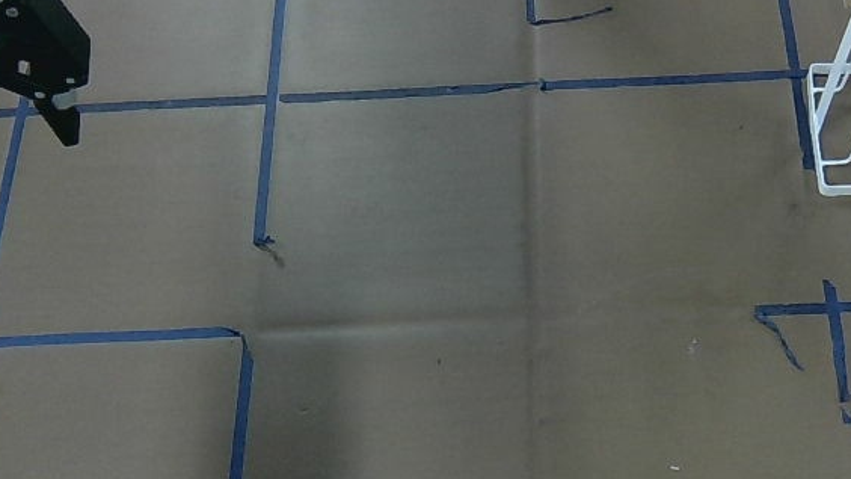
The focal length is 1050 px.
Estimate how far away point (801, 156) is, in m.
0.935
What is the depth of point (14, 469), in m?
0.859
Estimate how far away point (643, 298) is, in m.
0.890
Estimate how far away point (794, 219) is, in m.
0.908
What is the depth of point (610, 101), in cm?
97.4
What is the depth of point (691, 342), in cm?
86.8
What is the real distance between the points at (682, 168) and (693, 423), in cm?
24.1
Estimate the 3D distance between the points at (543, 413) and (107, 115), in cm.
51.0
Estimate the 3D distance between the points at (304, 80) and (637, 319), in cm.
39.7
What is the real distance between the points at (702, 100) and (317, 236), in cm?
37.0
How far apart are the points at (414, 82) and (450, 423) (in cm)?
34.3
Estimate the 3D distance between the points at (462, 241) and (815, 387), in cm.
32.1
